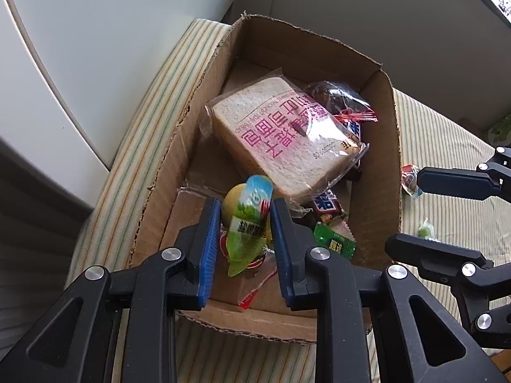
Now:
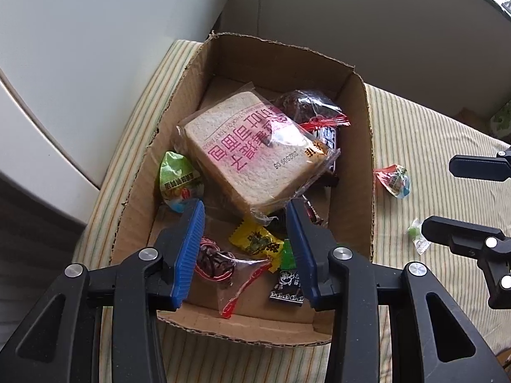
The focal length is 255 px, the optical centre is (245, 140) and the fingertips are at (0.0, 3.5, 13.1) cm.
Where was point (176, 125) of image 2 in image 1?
[204, 105]
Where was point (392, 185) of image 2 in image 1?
[408, 184]
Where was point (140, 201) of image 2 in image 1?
[165, 186]
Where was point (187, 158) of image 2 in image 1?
[213, 141]
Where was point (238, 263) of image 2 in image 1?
[268, 253]
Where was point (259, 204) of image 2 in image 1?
[295, 194]
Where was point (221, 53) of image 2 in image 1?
[249, 36]
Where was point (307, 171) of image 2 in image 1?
[341, 163]
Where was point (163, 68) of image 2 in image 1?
[182, 46]
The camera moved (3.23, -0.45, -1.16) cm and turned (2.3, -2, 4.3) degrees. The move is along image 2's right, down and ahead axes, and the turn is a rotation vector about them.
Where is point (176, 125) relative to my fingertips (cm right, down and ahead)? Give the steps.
Same point in image 1: (204, 105)
Lens distortion: small
With the camera's turn undone = (204, 105) rotated by (-2.3, 2, -4.3) degrees = (211, 118)
Parallax in x = 211 − 176 = 35 px
Pixels from centre = 211 − 245 = -34 px
Depth = (focal length × move right − pixels from centre × move ahead) ÷ parallax = (255 × 3.23 − (-34) × (-1.16)) ÷ 35 = (823.65 − 39.44) ÷ 35 = 784.21 ÷ 35 = 22.4 cm
Right of the camera = (x − centre x) × depth ÷ focal length = (176 − 245) × 22.4 ÷ 255 = -6.1 cm
Down from the camera = (y − centre y) × depth ÷ focal length = (125 − 140) × 22.4 ÷ 255 = -1.3 cm
From the fingertips = (right, down, depth) − fingertips = (-6.1, -1.3, 22.4) − (0.0, 3.5, 13.1) = (-6.1, -4.8, 9.3) cm
Would the fingertips close on that exact spot? no
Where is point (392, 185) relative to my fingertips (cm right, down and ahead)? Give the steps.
Same point in image 1: (408, 184)
Lens distortion: too large to triangulate
Estimated depth ≈ 23.9 cm
Right of the camera ≈ 15.8 cm
Down from the camera ≈ 4.9 cm
From the fingertips = (right, down, depth) − fingertips = (15.8, 4.9, 23.9) − (0.0, 3.5, 13.1) = (15.8, 1.4, 10.8) cm
Would the fingertips close on that exact spot? no
